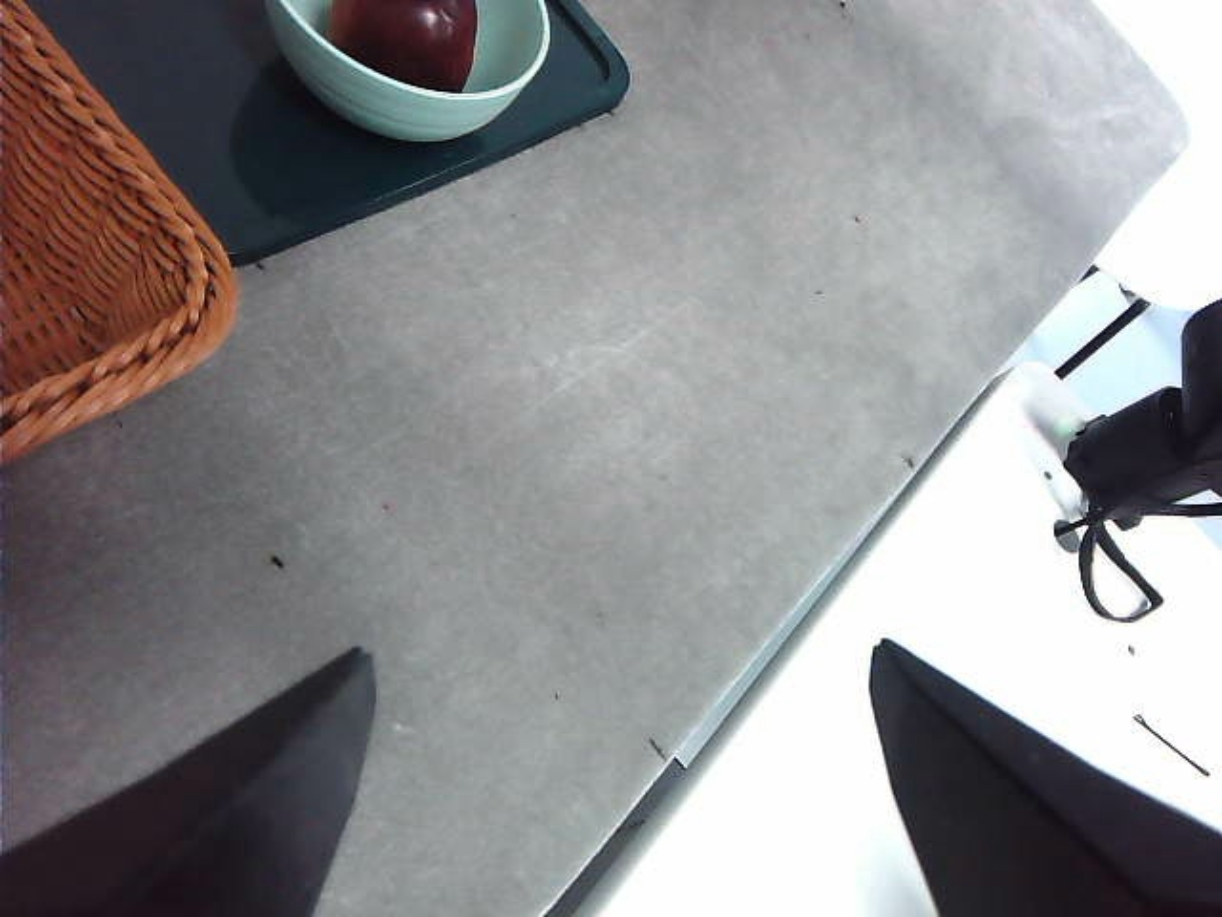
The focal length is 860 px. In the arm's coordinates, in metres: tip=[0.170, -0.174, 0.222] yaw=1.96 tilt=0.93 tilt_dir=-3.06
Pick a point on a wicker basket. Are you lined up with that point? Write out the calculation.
Wicker basket: pixel (117, 277)
Where the gripper would land, going straight down: (394, 832)
Offset right in the picture ≈ -0.117 m
Offset up in the picture ≈ 0.157 m
Picture right, in the arm's axes = (cos(yaw), sin(yaw)) = (cos(1.96), sin(1.96)) = (-0.379, 0.925)
Picture up, in the arm's axes = (-sin(yaw), cos(yaw)) = (-0.925, -0.379)
Move = offset right × picture right + offset up × picture up = -0.117 × (-0.379, 0.925) + 0.157 × (-0.925, -0.379) = (-0.101, -0.168) m
New position = tip + move = (0.170, -0.174) + (-0.101, -0.168) = (0.069, -0.342) m
Length of the move = √((-0.101)² + (-0.168)²) = 0.196 m
Lined up (within 0.02 m)? 0.196 ≥ 0.02, so no
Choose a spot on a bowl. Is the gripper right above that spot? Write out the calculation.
Bowl: pixel (396, 109)
Where the gripper would land, going straight down: (394, 832)
Offset right in the picture ≈ -0.042 m
Offset up in the picture ≈ 0.266 m
Picture right, in the arm's axes = (cos(yaw), sin(yaw)) = (cos(1.96), sin(1.96)) = (-0.379, 0.925)
Picture up, in the arm's axes = (-sin(yaw), cos(yaw)) = (-0.925, -0.379)
Move = offset right × picture right + offset up × picture up = -0.042 × (-0.379, 0.925) + 0.266 × (-0.925, -0.379) = (-0.230, -0.140) m
New position = tip + move = (0.170, -0.174) + (-0.230, -0.140) = (-0.060, -0.314) m
Length of the move = √((-0.230)² + (-0.140)²) = 0.269 m
Lined up (within 0.02 m)? 0.269 ≥ 0.02, so no
